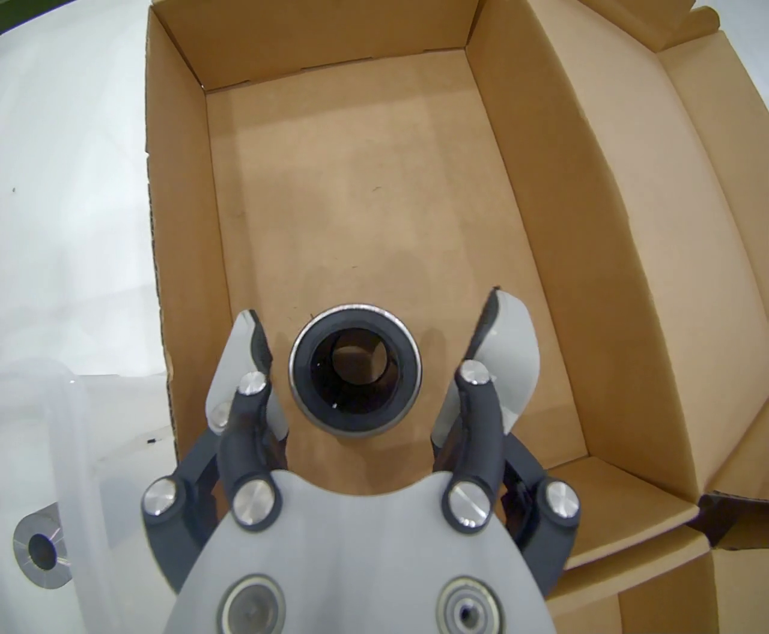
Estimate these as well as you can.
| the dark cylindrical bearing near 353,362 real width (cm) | 4.9 |
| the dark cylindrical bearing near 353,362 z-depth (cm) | 17.6 |
